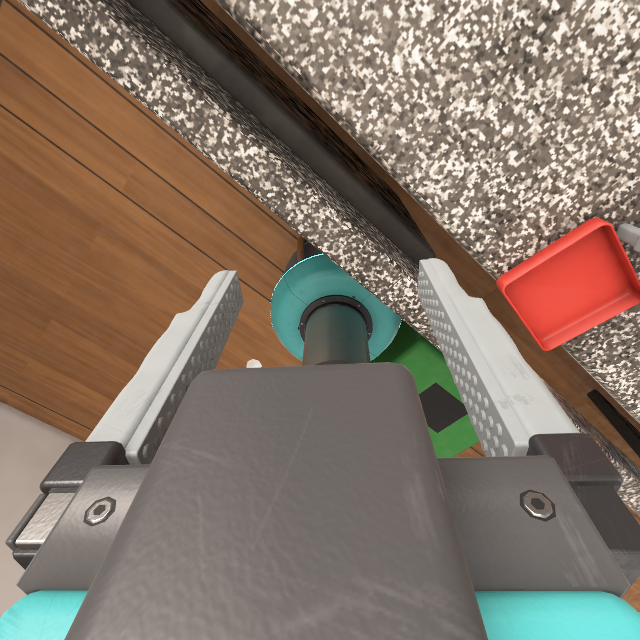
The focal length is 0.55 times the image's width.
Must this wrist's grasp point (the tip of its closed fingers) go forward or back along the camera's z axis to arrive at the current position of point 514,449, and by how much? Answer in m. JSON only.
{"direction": "back", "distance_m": 0.091}

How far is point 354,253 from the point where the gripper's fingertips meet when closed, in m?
0.363

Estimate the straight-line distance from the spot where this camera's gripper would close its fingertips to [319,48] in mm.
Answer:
302

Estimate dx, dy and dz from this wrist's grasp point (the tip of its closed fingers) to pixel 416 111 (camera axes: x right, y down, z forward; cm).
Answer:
(9.5, -19.6, 20.6)

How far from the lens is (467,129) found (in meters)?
0.381

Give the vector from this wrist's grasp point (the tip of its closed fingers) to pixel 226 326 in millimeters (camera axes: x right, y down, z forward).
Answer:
(-41, 20, -22)

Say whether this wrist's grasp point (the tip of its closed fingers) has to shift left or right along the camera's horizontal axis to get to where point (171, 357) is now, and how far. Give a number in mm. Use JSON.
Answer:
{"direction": "left", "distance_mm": 48}

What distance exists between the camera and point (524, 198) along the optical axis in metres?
0.415

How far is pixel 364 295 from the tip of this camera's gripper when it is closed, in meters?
0.759

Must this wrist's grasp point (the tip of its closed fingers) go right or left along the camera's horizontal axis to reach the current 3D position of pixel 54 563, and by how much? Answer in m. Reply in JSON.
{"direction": "left", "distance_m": 0.041}

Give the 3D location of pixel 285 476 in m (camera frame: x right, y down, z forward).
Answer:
(-0.003, 0.016, 0.036)

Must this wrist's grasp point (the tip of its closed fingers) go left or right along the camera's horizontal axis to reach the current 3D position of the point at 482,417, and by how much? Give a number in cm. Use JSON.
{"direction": "right", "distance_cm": 3.7}

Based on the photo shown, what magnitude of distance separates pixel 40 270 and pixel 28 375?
57.5cm

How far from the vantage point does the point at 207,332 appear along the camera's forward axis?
12.6 cm

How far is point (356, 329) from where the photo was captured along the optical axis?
842 mm

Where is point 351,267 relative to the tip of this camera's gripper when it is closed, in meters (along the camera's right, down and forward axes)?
(0.042, -0.059, 0.363)

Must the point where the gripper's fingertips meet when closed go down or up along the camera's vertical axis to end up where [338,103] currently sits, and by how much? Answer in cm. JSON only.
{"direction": "up", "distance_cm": 20.3}

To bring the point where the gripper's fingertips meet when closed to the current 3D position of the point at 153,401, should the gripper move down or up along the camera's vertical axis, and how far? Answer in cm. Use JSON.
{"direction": "down", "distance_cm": 3.9}

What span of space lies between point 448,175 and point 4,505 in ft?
6.607

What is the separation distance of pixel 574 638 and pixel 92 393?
1974 mm
